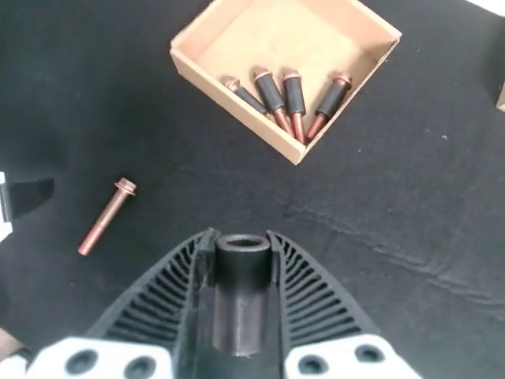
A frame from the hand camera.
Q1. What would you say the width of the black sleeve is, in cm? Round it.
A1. 2cm

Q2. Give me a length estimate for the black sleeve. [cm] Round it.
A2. 4cm

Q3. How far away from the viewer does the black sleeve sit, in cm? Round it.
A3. 13cm

